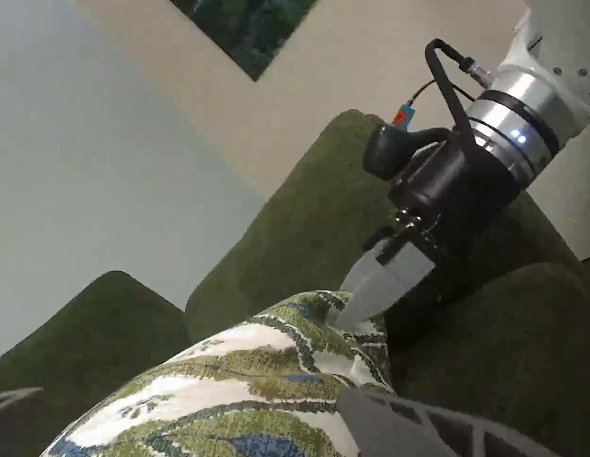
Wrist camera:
(1) How much farther than pixel (513,395) is pixel (150,187) from the camera? Tell me briefly.
Solution: Roughly 3.9ft.
(2) Need to know if pixel (157,244) is further from the camera than pixel (247,104). (yes/no)
Solution: No
(3) How far back from the lens is pixel (175,56)? Tell me briefly.
Solution: Estimated at 5.8ft.
(4) How far apart, point to point, are pixel (247,104) and pixel (157,244)? Tell me briefly.
Solution: Estimated: 2.1ft.
(5) Compute the depth of pixel (559,41) in camera coordinates. Tell me briefly.
Solution: Maybe 1.1ft.
(6) Give me the range from the camera to pixel (38,205). Tell me briefly.
Solution: 4.2ft, roughly.
(7) What is the true 3D distance from pixel (38,205) to pixel (559,41)? Answer in a sentence.
Solution: The distance is about 4.4ft.
(8) Q: distance between pixel (175,56) and pixel (150,187)? Answer in a sentence.
Solution: I'd say 1.8ft.
